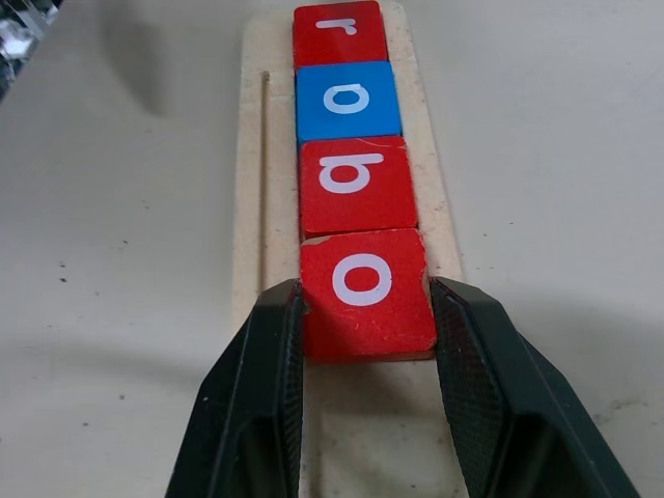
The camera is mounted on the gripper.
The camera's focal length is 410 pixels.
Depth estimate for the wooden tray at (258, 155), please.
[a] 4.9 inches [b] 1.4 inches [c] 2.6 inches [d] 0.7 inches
a
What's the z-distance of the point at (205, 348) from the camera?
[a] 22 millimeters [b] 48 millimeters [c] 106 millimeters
c
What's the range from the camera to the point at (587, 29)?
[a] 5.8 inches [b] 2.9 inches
a
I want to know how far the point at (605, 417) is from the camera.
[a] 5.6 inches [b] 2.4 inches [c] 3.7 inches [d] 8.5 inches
c
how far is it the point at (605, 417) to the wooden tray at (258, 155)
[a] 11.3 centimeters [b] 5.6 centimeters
a
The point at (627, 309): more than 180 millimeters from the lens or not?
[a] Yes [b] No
b
